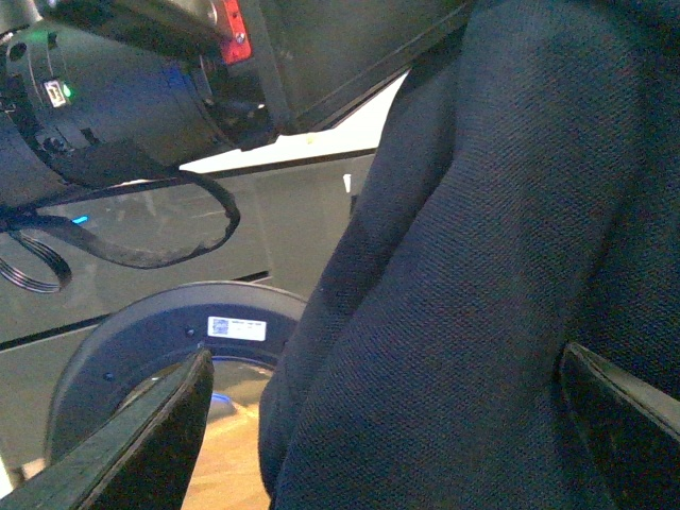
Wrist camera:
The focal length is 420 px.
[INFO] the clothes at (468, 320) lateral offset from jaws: 1.7 cm to the right.
